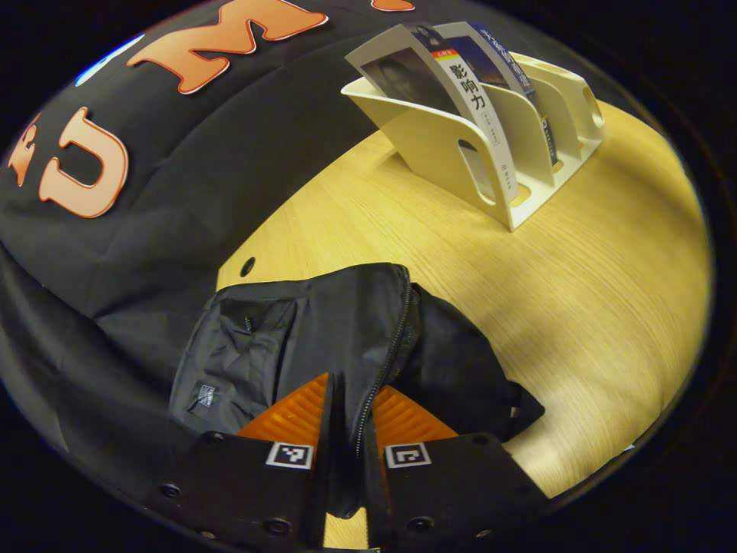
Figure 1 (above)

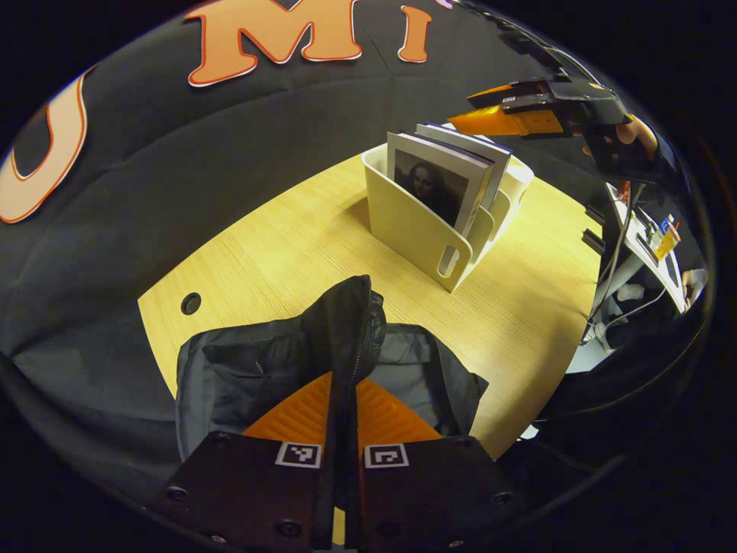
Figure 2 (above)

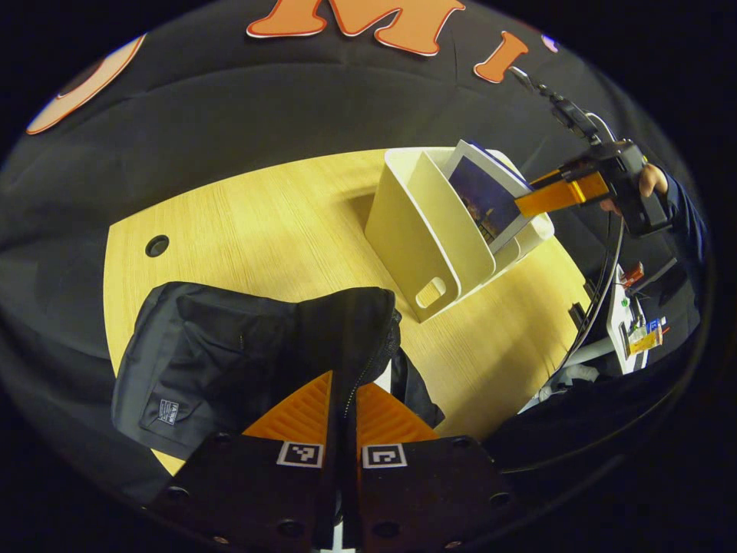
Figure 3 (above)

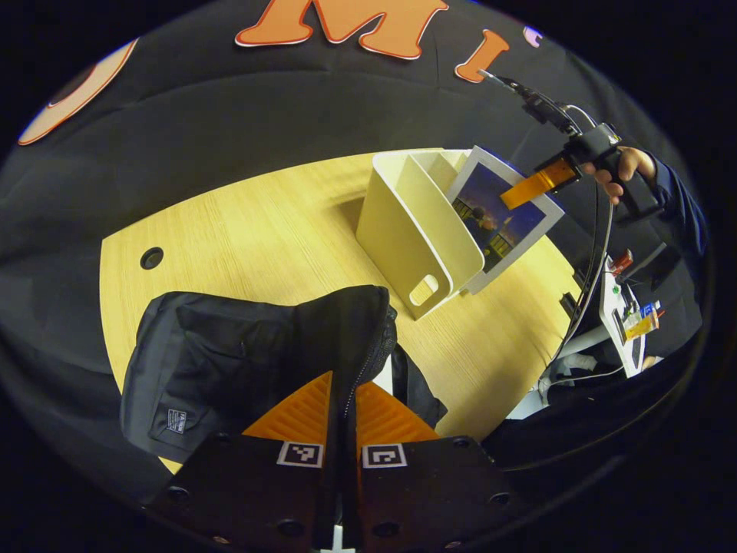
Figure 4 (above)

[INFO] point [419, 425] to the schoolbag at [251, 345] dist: 0.28 m
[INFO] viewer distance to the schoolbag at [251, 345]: 0.29 m
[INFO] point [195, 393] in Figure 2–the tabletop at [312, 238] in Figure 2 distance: 0.41 m
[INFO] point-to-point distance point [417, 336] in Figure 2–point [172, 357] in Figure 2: 0.48 m
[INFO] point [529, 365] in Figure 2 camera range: 0.34 m
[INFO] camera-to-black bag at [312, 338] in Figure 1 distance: 0.25 m
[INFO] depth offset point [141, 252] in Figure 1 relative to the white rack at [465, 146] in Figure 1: 0.26 m
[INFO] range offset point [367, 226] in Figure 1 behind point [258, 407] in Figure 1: 0.15 m
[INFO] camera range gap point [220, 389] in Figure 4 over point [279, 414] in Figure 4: 0.16 m
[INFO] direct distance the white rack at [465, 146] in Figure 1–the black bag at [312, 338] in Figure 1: 0.27 m
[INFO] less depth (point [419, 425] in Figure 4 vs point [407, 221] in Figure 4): point [419, 425] in Figure 4
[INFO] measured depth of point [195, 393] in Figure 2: 0.25 m
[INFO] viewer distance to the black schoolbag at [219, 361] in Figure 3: 0.27 m
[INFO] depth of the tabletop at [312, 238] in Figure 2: 0.52 m
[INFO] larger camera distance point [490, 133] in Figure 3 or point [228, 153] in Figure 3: point [490, 133] in Figure 3
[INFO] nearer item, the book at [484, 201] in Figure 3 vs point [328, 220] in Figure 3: the book at [484, 201] in Figure 3
